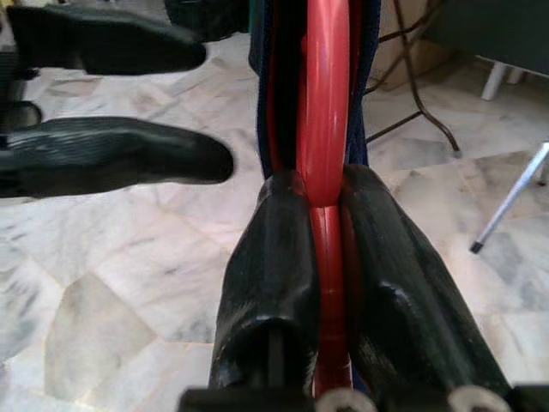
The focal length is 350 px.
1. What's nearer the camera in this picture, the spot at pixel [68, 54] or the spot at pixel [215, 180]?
spot at pixel [215, 180]
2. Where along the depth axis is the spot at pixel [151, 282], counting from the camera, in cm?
103.6
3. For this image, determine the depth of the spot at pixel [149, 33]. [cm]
16.0
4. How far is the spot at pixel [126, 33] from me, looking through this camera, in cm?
15.9
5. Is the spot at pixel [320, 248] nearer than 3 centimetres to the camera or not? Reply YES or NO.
NO
